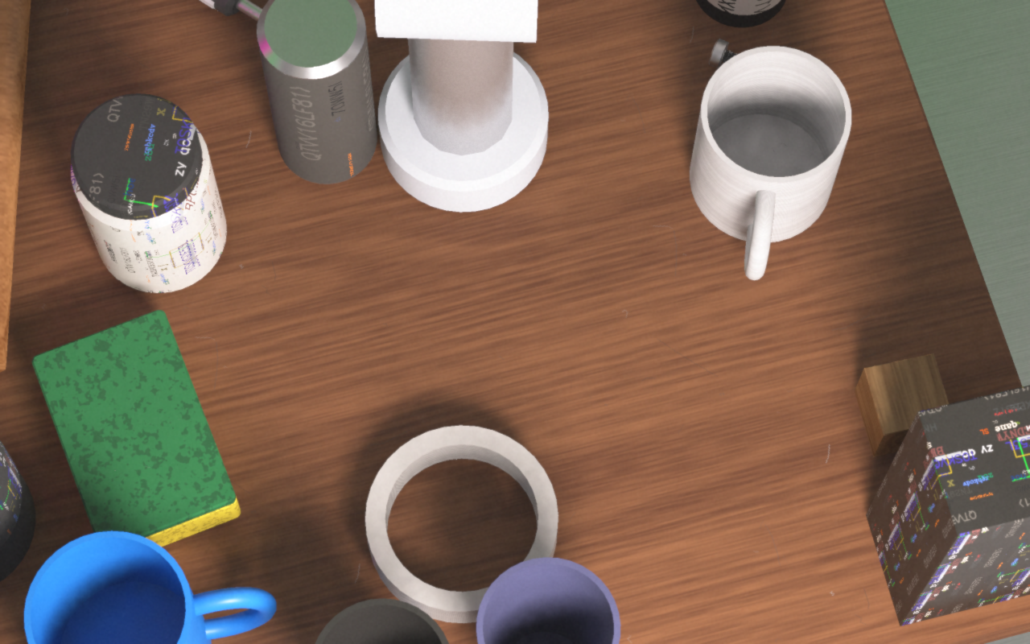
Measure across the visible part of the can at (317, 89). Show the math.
Physical span ≈ 5.2 cm
Endpoints: (268, 95), (371, 84)
Span in pixels = √((371 - 268)² + (95 - 84)²) = 104 px
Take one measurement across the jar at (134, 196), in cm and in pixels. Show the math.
Physical span ≈ 6.6 cm
Endpoints: (82, 210), (213, 176)
Span in pixels = √((213 - 82)² + (210 - 176)²) = 135 px
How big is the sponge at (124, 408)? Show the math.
Physical span ≈ 11.3 cm
Endpoints: (97, 333), (174, 541)
Span in pixels = √((174 - 97)² + (541 - 333)²) = 222 px
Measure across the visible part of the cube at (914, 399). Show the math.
Physical span ≈ 4.4 cm
Endpoints: (862, 415), (945, 391)
Span in pixels = √((945 - 862)² + (415 - 391)²) = 86 px
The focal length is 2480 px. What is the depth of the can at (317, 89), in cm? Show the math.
Depth = focal length · physical span / span in pixels = 2480 · 5.2 / 104 = 124.0 cm
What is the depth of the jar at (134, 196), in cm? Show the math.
Depth = focal length · physical span / span in pixels = 2480 · 6.6 / 135 = 121.2 cm
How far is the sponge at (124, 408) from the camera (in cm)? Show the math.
Depth = focal length · physical span / span in pixels = 2480 · 11.3 / 222 = 126.2 cm
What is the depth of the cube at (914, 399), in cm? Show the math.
Depth = focal length · physical span / span in pixels = 2480 · 4.4 / 86 = 126.9 cm
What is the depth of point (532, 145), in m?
1.291
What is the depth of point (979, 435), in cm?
109.8
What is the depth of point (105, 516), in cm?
122.2
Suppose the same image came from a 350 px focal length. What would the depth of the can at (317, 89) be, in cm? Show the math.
Depth = focal length · physical span / span in pixels = 350 · 5.2 / 104 = 17.5 cm
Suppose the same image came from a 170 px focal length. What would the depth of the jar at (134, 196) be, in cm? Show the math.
Depth = focal length · physical span / span in pixels = 170 · 6.6 / 135 = 8.3 cm
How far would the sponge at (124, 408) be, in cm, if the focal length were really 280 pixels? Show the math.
Depth = focal length · physical span / span in pixels = 280 · 11.3 / 222 = 14.3 cm
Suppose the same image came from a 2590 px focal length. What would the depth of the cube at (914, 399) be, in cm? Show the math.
Depth = focal length · physical span / span in pixels = 2590 · 4.4 / 86 = 132.5 cm
